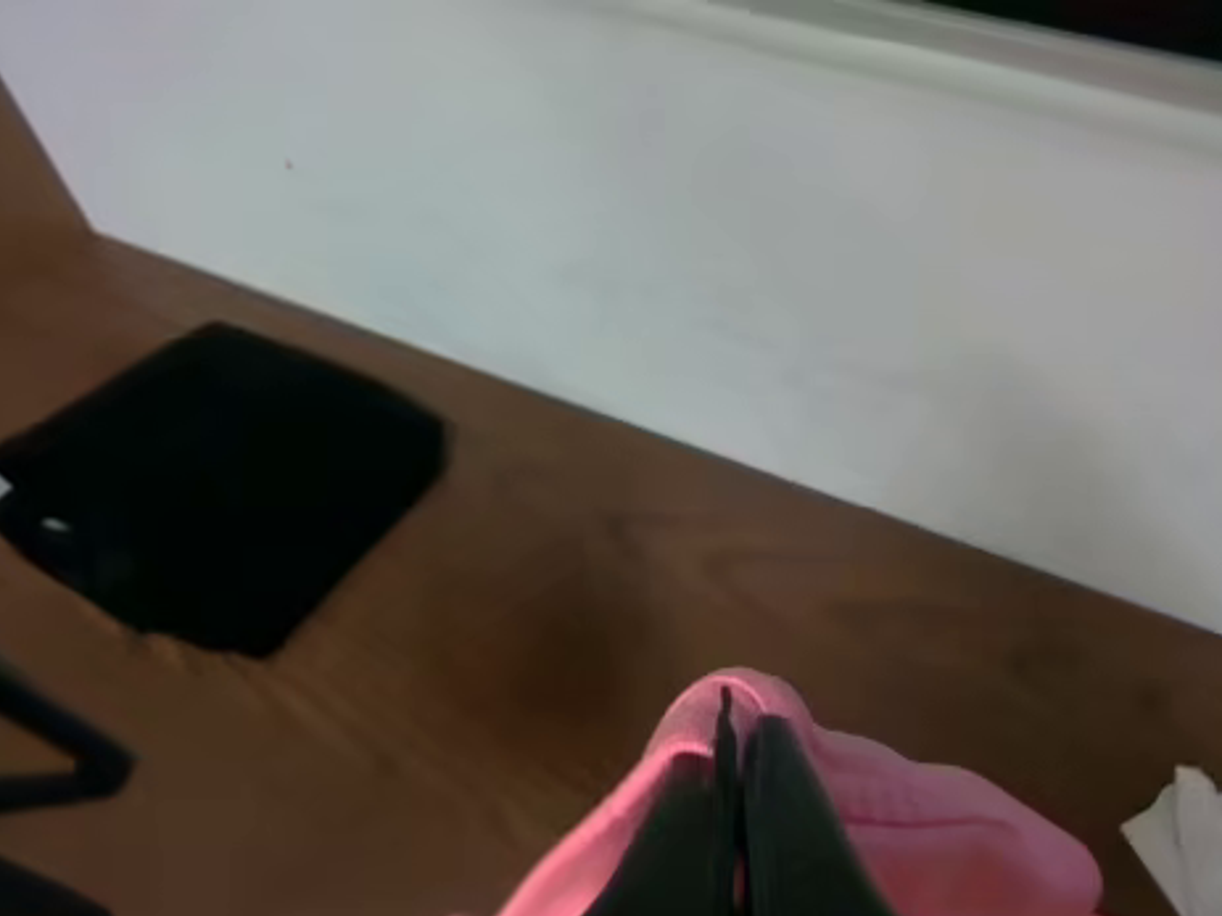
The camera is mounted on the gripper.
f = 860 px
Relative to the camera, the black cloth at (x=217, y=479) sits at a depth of 66.4 centimetres.
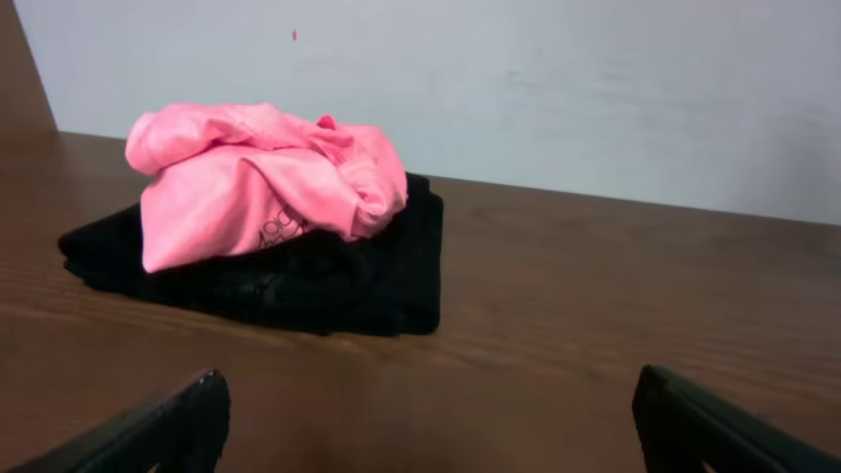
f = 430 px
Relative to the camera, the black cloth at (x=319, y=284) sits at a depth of 32.3 centimetres.
